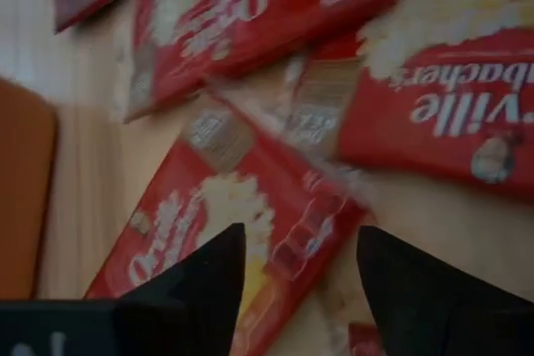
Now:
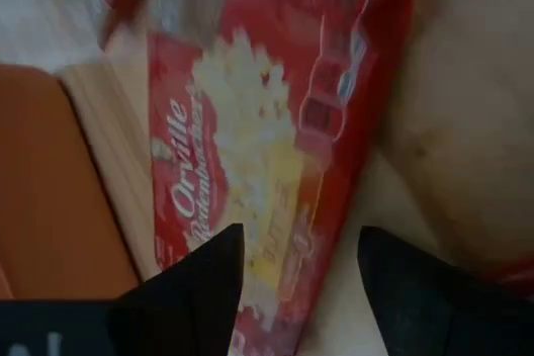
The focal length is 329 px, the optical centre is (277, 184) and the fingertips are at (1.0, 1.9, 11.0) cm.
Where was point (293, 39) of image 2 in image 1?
[287, 202]
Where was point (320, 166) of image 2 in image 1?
[273, 291]
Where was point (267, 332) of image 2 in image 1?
out of view
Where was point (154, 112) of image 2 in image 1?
[149, 192]
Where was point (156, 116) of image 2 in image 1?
[150, 196]
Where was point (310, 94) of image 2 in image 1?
[286, 241]
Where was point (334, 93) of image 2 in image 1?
[302, 248]
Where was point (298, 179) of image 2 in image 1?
[254, 294]
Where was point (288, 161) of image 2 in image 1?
[253, 280]
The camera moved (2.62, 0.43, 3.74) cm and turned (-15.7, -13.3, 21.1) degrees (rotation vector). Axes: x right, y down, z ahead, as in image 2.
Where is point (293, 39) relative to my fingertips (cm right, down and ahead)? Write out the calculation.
In image 1: (287, 202)
Lens distortion: small
Corrected for the turn = (287, 202) rotated by (15.7, 13.3, -21.1) degrees = (354, 91)
Shift in x = 354 - 293 = 61 px
Pixels from centre = 354 - 277 = 77 px
Depth = (focal length * move right - pixels from centre * move ahead) / shift = (329 * 2.62 - 77 * 3.74) / 61 = (861.98 - 287.98) / 61 = 574 / 61 = 9.4 cm
Right of the camera = (x - centre x) * depth / focal length = (293 - 277) * 9.4 / 329 = 0.5 cm
Down from the camera = (y - centre y) * depth / focal length = (39 - 184) * 9.4 / 329 = -4.1 cm
From the fingertips = (right, down, depth) - fingertips = (0.5, -4.1, 9.4) - (1.0, 1.9, 11.0) = (-0.5, -6.0, -1.6) cm
Between the fingers? no
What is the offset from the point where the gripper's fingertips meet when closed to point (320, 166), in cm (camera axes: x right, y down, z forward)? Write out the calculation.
In image 1: (273, 291)
Lens distortion: small
Corrected for the turn = (273, 291) rotated by (15.7, 13.3, -21.1) degrees = (370, 181)
Shift in x = 370 - 320 = 50 px
Pixels from centre = 370 - 277 = 93 px
Depth = (focal length * move right - pixels from centre * move ahead) / shift = (329 * 2.62 - 93 * 3.74) / 50 = (861.98 - 347.82) / 50 = 514.16 / 50 = 10.3 cm
Right of the camera = (x - centre x) * depth / focal length = (320 - 277) * 10.3 / 329 = 1.3 cm
Down from the camera = (y - centre y) * depth / focal length = (166 - 184) * 10.3 / 329 = -0.6 cm
From the fingertips = (right, down, depth) - fingertips = (1.3, -0.6, 10.3) - (1.0, 1.9, 11.0) = (0.3, -2.5, -0.7) cm
Between the fingers? no
